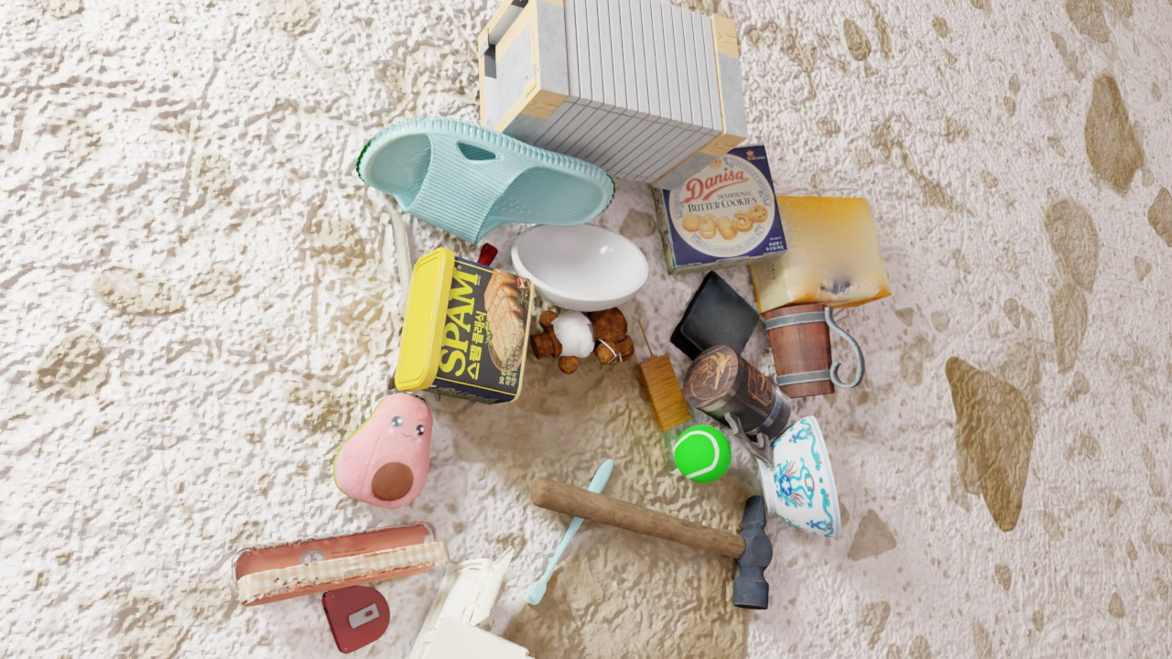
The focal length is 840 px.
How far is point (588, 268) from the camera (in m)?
0.895
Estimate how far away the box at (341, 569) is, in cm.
74.3
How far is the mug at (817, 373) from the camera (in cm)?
105.6
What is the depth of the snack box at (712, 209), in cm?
103.8
